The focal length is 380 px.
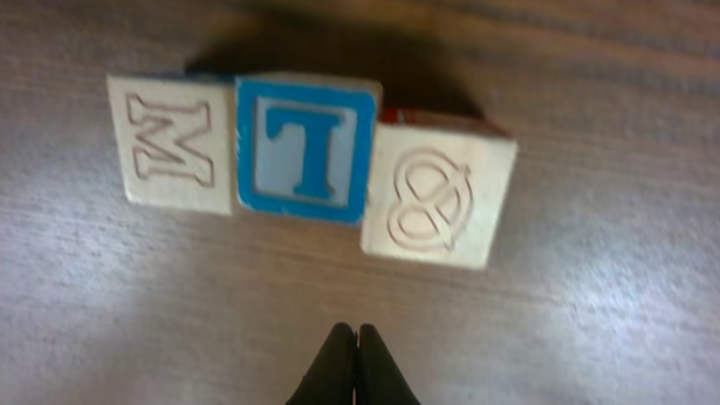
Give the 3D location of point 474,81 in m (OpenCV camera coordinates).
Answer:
(0.031, -0.033, 0.103)

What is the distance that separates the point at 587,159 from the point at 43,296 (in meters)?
0.203

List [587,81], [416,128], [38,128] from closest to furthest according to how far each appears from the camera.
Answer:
[416,128]
[587,81]
[38,128]

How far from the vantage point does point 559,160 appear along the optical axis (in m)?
0.108

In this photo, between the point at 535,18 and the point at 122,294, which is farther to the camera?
the point at 122,294

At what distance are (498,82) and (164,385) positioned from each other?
17.4cm

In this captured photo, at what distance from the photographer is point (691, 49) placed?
9.5 cm

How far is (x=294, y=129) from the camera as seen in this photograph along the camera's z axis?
0.268 feet

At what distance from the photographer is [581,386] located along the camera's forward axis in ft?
0.442

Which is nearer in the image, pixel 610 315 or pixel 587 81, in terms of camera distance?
pixel 587 81

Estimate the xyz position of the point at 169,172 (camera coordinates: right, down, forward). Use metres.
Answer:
(-0.046, -0.007, 0.090)

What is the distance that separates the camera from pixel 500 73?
0.334ft

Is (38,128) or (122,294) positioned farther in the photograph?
(122,294)

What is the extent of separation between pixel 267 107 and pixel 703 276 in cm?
13.5

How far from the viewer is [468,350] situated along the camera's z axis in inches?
5.31

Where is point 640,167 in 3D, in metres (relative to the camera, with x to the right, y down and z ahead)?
(0.078, -0.010, 0.106)

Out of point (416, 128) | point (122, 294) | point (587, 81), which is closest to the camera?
point (416, 128)

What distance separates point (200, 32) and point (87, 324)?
12.8 cm

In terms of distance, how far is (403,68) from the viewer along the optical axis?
0.104 metres

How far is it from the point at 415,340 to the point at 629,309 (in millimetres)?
70

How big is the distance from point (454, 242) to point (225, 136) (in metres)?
0.057

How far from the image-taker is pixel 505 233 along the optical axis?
118 millimetres

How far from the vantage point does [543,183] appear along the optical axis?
111mm
